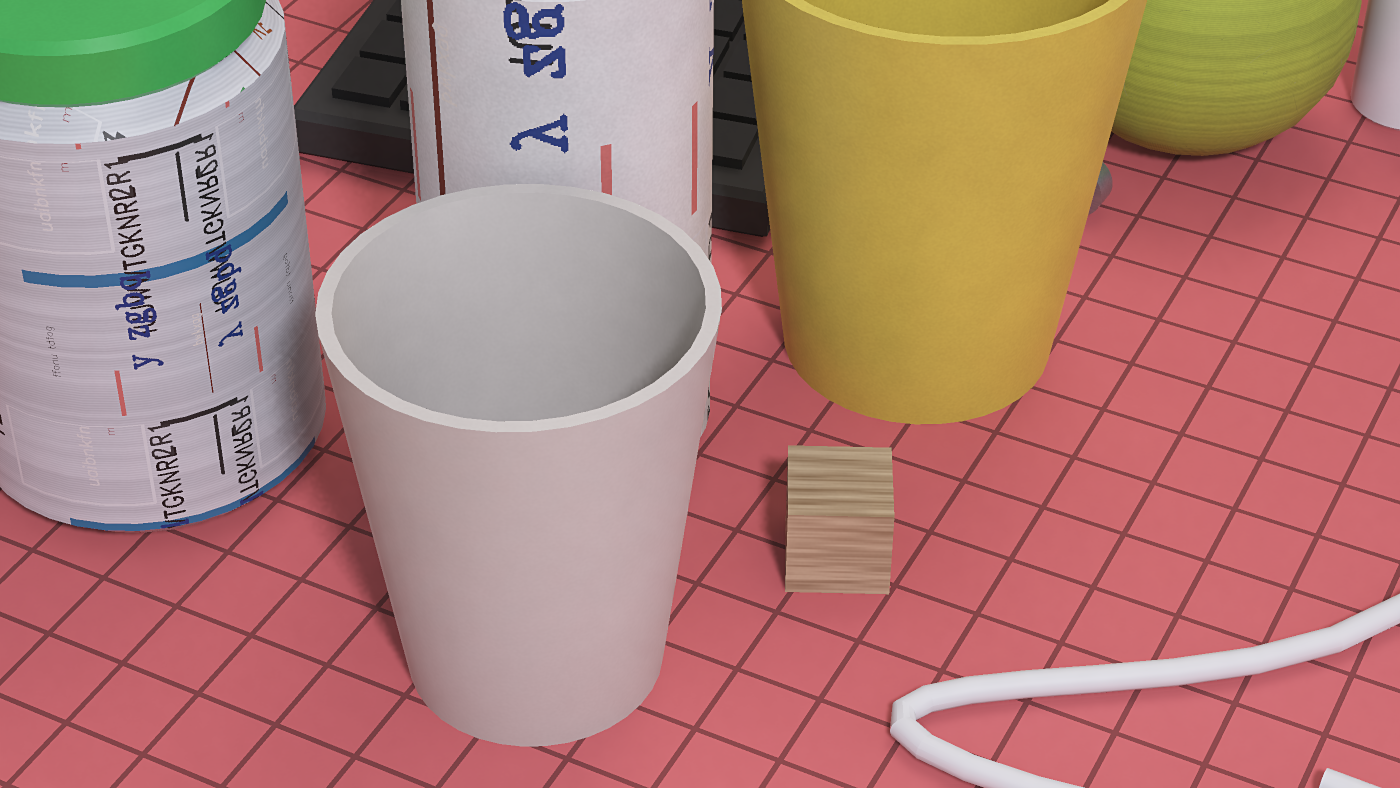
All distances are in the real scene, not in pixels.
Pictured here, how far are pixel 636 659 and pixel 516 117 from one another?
0.111 meters

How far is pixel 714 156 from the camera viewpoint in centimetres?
67.8

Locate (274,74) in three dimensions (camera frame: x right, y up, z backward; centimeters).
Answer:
(-8.6, 6.5, -54.7)

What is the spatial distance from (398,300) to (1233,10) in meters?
0.239

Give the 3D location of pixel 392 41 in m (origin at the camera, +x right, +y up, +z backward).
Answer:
(-0.082, 0.094, -0.718)

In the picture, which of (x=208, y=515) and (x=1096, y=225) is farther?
(x=1096, y=225)

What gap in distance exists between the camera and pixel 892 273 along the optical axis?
1.938 feet

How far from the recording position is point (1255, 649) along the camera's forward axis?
0.560 meters

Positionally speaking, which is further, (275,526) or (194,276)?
(275,526)

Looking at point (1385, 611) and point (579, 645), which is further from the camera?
point (1385, 611)

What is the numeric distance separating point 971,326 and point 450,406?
123 millimetres

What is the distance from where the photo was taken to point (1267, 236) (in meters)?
0.681

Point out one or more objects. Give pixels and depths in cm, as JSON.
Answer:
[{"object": "cup", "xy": [536, 509], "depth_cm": 49.3}]

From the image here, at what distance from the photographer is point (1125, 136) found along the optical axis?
69.5 cm

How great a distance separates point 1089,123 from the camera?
1.885 feet

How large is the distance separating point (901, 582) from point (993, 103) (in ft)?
0.347

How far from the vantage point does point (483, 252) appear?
0.539 m

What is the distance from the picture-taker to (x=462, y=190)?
55.0 cm
